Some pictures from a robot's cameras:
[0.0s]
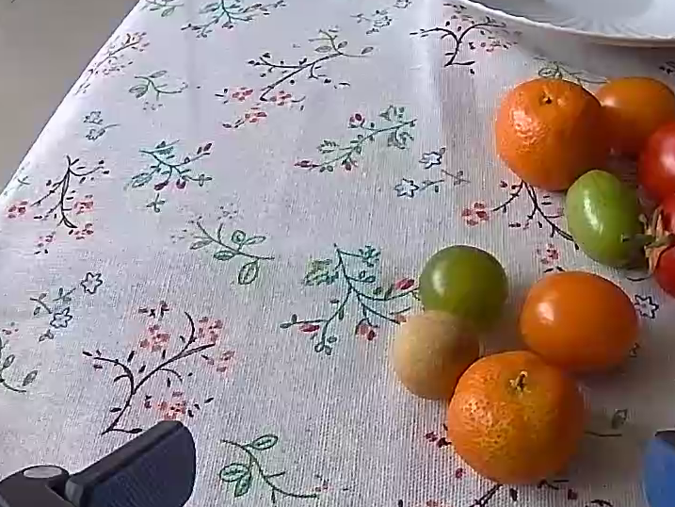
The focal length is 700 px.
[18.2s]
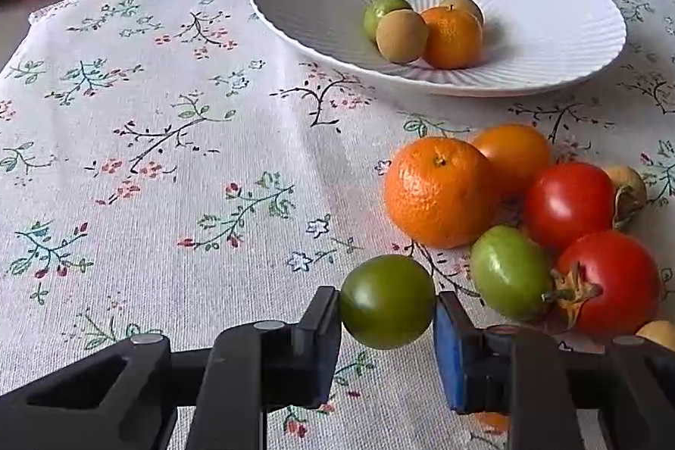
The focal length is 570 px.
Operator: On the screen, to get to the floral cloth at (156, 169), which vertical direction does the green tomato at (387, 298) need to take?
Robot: Up.
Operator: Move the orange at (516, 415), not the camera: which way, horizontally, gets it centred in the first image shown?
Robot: Left.
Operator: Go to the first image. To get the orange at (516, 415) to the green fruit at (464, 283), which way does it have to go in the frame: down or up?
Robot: Up.
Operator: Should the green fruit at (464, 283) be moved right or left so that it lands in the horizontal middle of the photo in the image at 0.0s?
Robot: Left.
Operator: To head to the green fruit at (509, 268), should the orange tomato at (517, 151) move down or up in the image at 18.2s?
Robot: Down.
